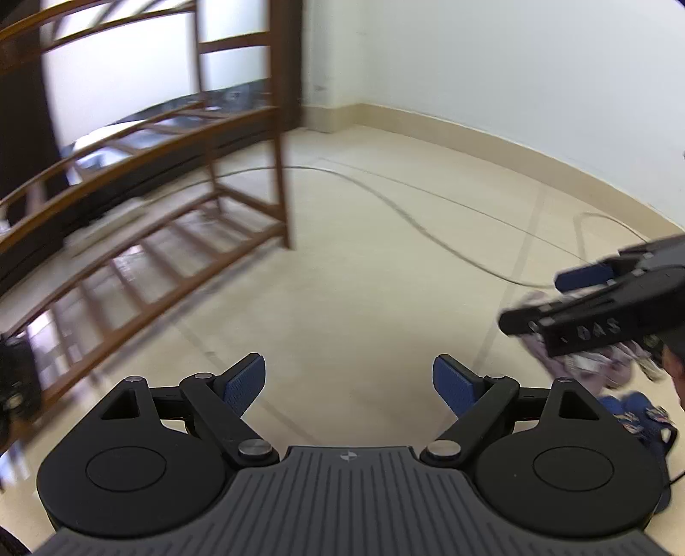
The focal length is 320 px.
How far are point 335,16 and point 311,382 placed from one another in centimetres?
111.9

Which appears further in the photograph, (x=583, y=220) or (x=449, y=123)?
(x=449, y=123)

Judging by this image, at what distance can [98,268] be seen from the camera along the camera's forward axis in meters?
0.446

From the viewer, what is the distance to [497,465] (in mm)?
53

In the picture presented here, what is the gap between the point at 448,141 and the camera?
1.013 metres

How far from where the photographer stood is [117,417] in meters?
0.070

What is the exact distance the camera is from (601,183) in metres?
0.747

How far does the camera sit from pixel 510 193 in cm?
79.7

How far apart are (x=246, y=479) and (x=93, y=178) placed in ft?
1.107

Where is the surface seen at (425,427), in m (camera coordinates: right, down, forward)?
(0.088, 0.168, 0.337)

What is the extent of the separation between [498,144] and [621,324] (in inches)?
39.51

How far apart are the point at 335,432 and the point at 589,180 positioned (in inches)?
40.00

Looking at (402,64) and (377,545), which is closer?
(377,545)

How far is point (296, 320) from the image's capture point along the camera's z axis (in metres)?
0.454

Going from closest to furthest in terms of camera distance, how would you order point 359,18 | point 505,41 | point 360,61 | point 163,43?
point 163,43 < point 505,41 < point 359,18 < point 360,61

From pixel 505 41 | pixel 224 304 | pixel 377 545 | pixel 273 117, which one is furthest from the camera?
pixel 505 41

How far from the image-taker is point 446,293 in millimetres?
504

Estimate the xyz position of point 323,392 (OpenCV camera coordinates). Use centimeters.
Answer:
(-3.0, 13.4, 37.0)

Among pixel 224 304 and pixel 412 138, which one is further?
pixel 412 138

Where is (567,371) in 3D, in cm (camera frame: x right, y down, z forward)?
(29.6, 12.2, 35.0)

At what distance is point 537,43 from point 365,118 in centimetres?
72.3

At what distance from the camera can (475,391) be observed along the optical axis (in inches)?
3.92

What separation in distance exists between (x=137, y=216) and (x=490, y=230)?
2.700ft
